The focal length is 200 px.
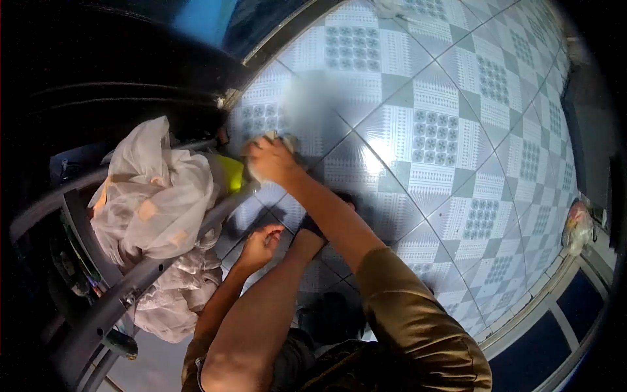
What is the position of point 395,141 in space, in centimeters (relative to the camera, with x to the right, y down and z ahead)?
(19.0, -14.6, 44.7)

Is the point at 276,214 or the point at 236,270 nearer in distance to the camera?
the point at 236,270

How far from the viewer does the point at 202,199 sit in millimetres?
207

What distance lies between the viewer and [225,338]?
207 mm

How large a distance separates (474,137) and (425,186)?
0.693ft

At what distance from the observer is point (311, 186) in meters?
0.37

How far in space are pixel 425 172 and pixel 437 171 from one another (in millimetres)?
34

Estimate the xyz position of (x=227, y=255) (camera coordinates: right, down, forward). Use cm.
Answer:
(-29.8, 17.8, 61.2)

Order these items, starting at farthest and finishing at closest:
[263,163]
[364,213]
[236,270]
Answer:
[364,213] → [263,163] → [236,270]

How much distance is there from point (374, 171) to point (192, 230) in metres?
0.41

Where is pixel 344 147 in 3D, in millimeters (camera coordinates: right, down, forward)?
(66, -130, 471)

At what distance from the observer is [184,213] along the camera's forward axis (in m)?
0.19

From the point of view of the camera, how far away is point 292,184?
39.3 centimetres

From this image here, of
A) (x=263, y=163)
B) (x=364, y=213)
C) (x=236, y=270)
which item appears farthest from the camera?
(x=364, y=213)

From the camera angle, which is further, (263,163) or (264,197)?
(264,197)

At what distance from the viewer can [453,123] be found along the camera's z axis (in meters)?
0.40

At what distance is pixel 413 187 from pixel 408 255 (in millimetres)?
212

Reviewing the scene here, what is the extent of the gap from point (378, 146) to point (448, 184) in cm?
22.6

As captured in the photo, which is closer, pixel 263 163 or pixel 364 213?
pixel 263 163

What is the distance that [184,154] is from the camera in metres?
0.19

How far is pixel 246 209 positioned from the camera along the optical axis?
0.56 meters

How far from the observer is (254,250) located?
382 millimetres

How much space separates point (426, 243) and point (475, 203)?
198mm
